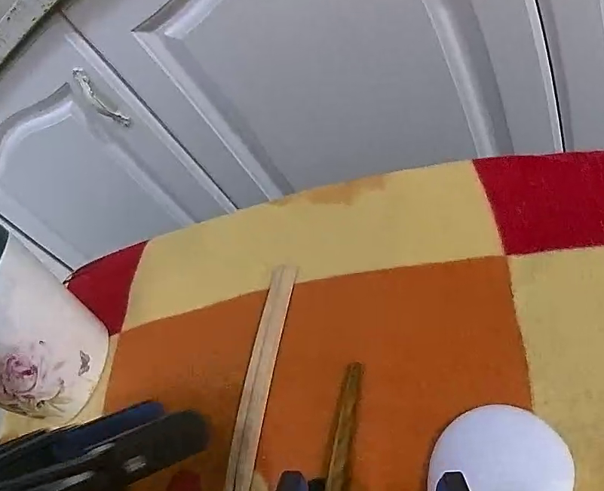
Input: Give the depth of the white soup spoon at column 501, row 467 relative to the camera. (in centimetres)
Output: 13.7 centimetres
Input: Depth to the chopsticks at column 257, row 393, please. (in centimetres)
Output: 21.7 centimetres
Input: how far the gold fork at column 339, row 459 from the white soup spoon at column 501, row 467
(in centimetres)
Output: 6.8 centimetres
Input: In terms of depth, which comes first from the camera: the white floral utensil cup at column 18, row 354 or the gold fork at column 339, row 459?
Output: The gold fork
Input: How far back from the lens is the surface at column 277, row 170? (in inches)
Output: 24.2 inches
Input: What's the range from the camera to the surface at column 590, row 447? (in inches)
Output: 5.1 inches
